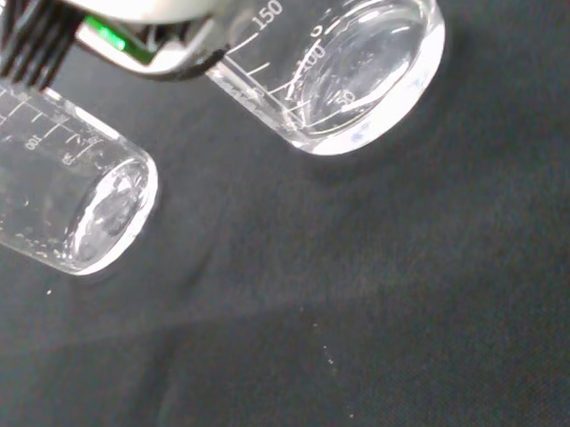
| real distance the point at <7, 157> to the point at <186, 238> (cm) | 7 |
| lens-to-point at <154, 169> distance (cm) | 28 |
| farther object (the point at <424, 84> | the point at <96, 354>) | point at <96, 354> |
